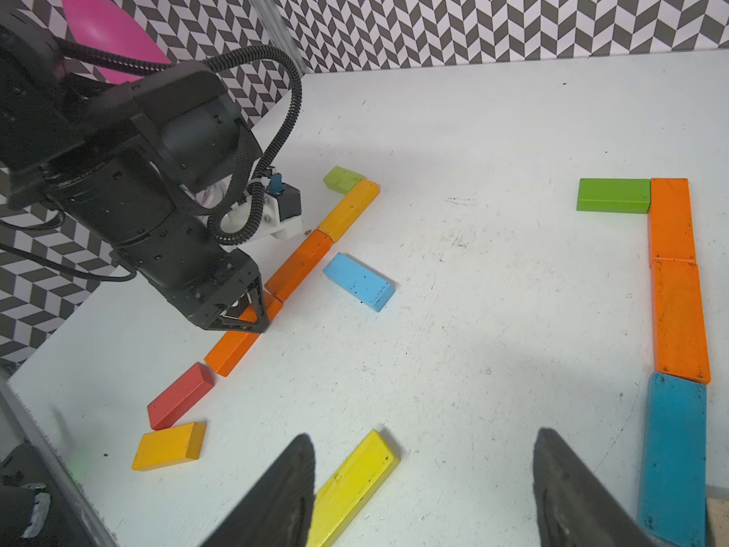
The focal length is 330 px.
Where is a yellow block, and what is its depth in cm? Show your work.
Location: (352, 483)
Opposite edges: (329, 478), (362, 506)
Span in the image = √((362 - 329)² + (506 - 478)²) = 43 px
Real span ≈ 3.0 cm
Distance from the camera = focal length × real span / span in the image = 330 × 3.0 / 43 = 23.0 cm
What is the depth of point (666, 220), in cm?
28.4
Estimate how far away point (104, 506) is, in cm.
30.1
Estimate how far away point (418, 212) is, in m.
0.39
